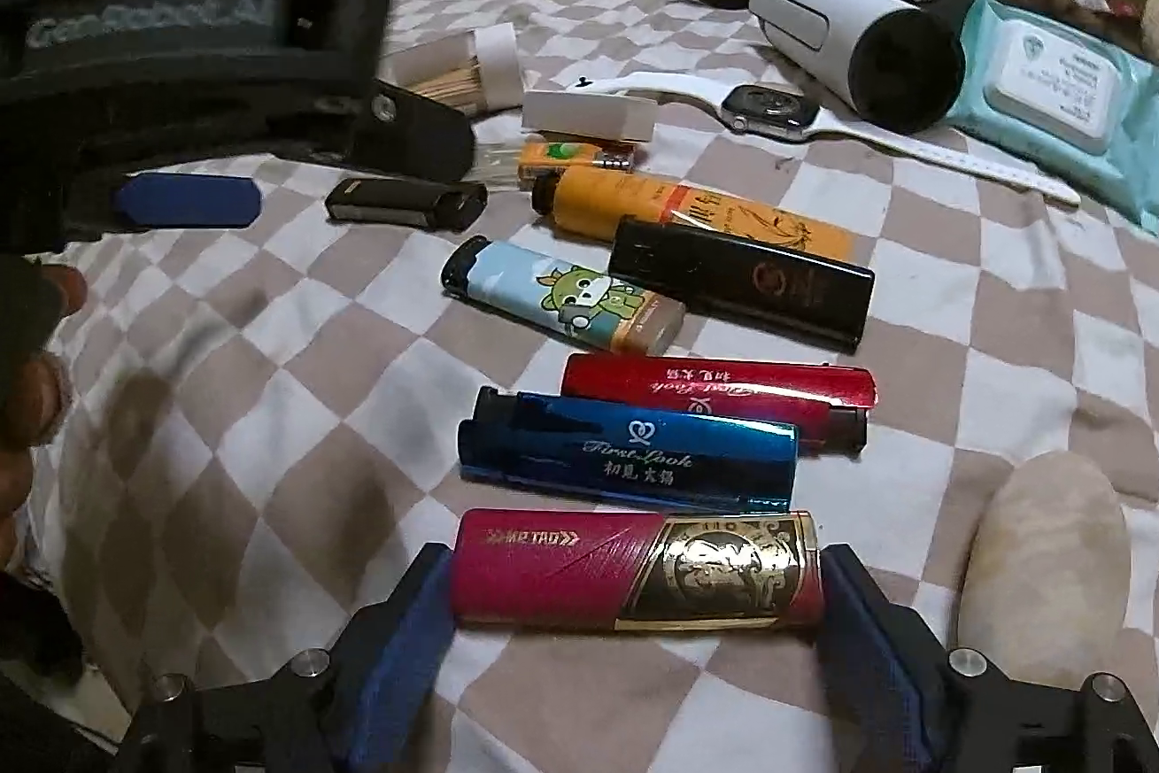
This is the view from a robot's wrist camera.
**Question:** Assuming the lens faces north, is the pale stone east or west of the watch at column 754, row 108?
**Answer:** East

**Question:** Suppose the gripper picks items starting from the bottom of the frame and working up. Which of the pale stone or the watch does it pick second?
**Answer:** The watch

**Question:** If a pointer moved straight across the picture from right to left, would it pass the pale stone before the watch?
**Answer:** Yes

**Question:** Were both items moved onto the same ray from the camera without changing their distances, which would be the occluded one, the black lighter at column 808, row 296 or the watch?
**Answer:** The watch

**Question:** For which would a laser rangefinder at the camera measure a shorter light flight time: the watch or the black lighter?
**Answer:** The black lighter

